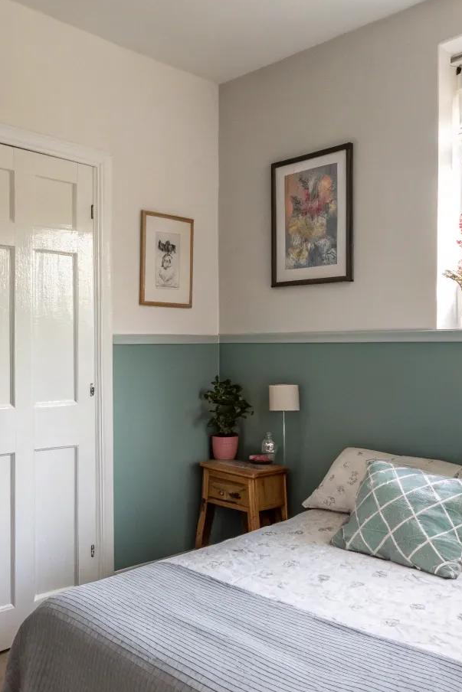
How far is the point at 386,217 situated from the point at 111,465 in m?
1.75

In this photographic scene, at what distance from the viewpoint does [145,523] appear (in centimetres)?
332

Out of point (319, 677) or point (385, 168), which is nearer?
point (319, 677)

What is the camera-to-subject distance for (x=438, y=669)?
1.58m

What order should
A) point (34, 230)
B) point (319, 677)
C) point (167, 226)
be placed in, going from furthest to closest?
1. point (167, 226)
2. point (34, 230)
3. point (319, 677)

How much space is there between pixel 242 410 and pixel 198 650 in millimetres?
1998

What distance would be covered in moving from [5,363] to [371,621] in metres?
1.77

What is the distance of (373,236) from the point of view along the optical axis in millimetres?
3117

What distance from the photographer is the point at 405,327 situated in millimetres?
3003

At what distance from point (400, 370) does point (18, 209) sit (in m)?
1.84

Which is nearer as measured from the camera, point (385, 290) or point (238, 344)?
point (385, 290)

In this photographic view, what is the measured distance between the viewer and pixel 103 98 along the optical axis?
10.3ft

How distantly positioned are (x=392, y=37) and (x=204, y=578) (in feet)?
8.13

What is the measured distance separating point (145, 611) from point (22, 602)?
1.20 meters

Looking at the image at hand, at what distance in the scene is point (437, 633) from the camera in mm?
1772

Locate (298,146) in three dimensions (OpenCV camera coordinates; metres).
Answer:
(0.34, -1.02, 3.41)

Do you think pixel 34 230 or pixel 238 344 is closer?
pixel 34 230

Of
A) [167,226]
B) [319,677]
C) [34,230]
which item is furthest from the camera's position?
[167,226]

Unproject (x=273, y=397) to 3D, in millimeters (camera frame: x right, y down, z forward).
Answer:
(210, 261, 3300)

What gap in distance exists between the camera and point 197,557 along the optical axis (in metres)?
2.32

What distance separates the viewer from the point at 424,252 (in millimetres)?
2949

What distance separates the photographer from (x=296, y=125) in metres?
3.41

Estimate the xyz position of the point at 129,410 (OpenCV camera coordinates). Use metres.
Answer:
(-0.52, 0.33, 3.25)
